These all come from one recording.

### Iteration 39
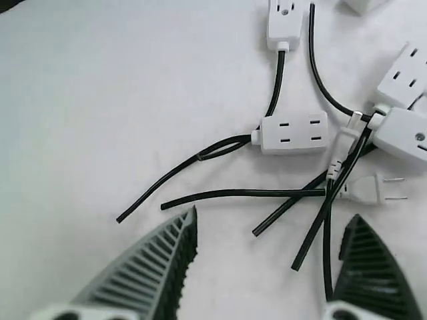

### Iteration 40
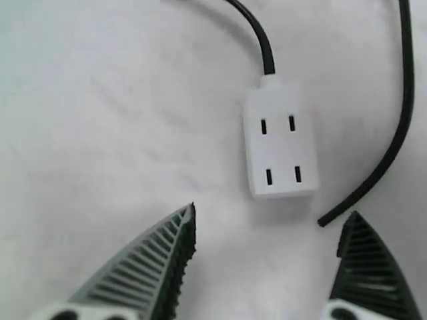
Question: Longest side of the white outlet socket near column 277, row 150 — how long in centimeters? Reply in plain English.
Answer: The object referred to as the white outlet socket near column 277, row 150 is roughly 6.2 centimeters long.

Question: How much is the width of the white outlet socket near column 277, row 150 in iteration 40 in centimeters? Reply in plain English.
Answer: The real-world width of the white outlet socket near column 277, row 150 in iteration 40 is close to 3.3 centimeters.

